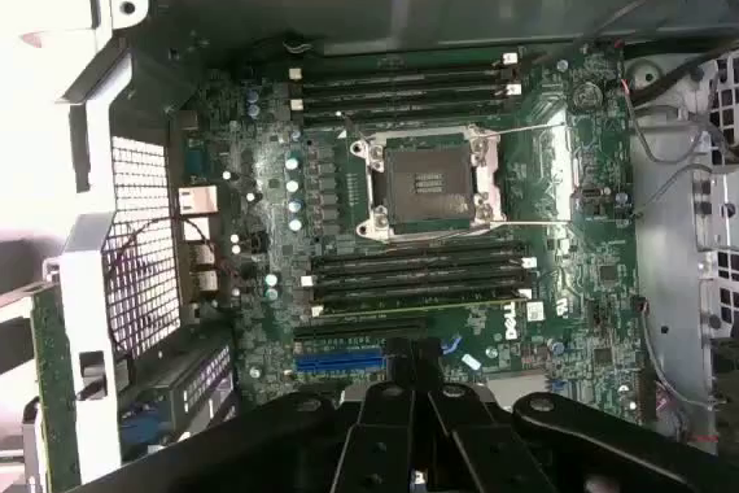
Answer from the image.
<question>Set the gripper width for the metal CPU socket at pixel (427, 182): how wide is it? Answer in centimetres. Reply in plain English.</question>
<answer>8.6 cm</answer>
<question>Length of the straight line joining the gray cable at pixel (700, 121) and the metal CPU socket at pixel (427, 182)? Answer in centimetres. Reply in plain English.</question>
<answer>About 20.8 cm apart.</answer>
